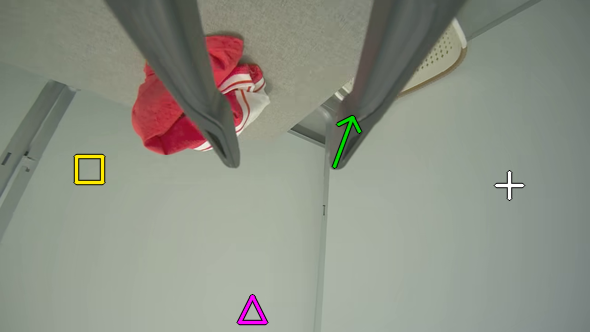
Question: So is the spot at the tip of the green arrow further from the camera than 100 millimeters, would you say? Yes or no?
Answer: No

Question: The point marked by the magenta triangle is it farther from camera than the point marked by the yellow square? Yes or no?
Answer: Yes

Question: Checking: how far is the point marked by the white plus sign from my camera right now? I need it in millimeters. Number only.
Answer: 372

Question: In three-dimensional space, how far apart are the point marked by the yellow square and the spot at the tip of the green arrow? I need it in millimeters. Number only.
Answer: 810

